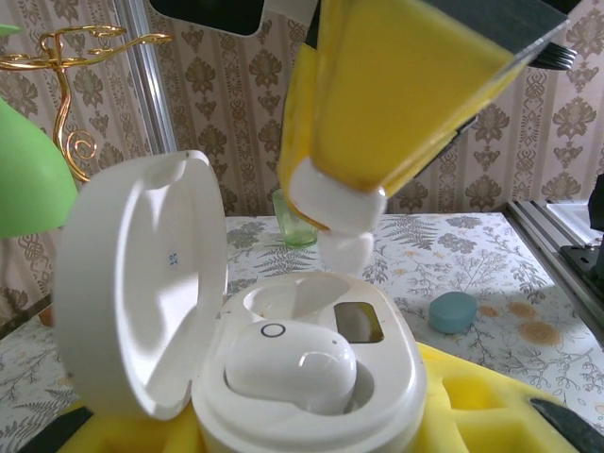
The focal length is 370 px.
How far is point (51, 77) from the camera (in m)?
0.569
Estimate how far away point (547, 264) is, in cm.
51.4
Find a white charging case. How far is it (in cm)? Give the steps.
Location: (300, 429)
Opposite edges: (57, 254), (425, 371)
Span in pixels = sqrt((425 - 57)**2 + (371 - 254)**2) = 386 px
Physical span ~ 5.4 cm
Distance from the camera = focal length * physical span / span in pixels = 370 * 5.4 / 386 = 5.2 cm
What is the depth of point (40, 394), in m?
0.378
